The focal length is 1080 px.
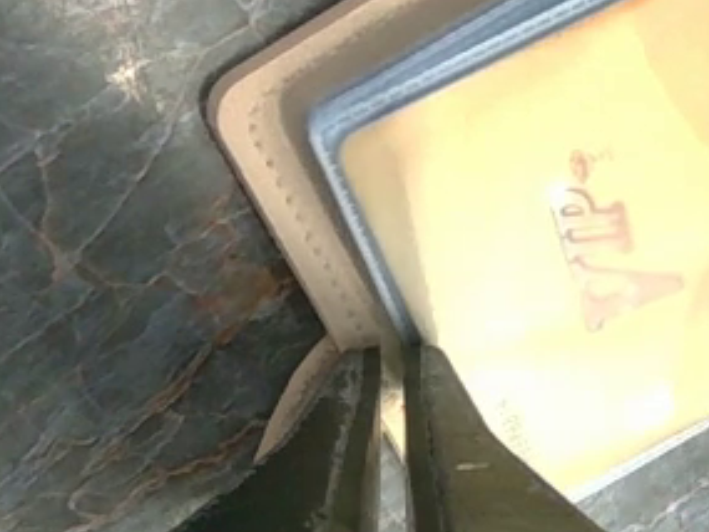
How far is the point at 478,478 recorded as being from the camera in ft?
0.315

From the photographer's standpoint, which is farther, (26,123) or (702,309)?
(702,309)

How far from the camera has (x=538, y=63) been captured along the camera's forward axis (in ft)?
0.422

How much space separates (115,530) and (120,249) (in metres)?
0.042

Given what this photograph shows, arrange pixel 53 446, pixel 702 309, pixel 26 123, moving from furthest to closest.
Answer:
pixel 702 309, pixel 53 446, pixel 26 123

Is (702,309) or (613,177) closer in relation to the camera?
(613,177)

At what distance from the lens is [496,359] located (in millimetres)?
153

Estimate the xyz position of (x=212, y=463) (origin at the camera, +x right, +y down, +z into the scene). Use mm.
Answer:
(-19, 27, 147)

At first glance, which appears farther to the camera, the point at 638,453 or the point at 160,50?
the point at 638,453

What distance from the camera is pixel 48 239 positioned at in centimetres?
11.8

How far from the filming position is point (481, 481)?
0.095 m

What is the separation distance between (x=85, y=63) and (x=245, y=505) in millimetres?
49

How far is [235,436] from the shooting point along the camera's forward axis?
0.482 ft

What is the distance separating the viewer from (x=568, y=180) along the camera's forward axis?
0.139m

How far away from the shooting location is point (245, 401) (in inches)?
5.69

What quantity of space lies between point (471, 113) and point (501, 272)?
25mm

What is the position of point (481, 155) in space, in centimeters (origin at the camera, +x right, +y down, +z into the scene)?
(1.6, -1.4, 13.3)

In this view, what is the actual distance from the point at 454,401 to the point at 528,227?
33mm

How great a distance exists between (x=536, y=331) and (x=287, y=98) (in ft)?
0.176

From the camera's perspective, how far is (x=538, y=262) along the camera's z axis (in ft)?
0.478

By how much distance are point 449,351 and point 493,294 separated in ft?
0.033

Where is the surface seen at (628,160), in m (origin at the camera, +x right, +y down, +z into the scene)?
(0.036, -0.014, 0.141)

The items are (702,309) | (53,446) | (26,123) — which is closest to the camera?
(26,123)
